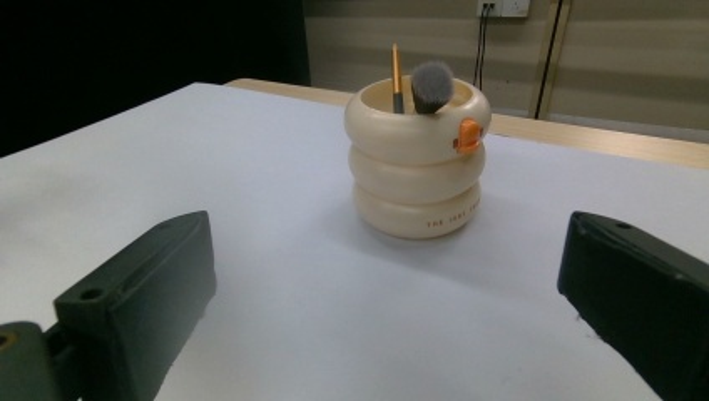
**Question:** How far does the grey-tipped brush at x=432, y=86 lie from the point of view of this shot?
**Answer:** 20.3 centimeters.

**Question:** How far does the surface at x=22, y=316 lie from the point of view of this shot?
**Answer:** 25.0 centimeters.

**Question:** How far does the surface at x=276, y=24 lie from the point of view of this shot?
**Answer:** 130.1 centimeters.

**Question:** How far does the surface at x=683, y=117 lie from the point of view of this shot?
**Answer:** 118.8 centimeters.

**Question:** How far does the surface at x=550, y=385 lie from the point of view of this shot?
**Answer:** 18.1 centimeters.

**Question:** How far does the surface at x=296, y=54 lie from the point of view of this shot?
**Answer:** 141.1 centimeters.

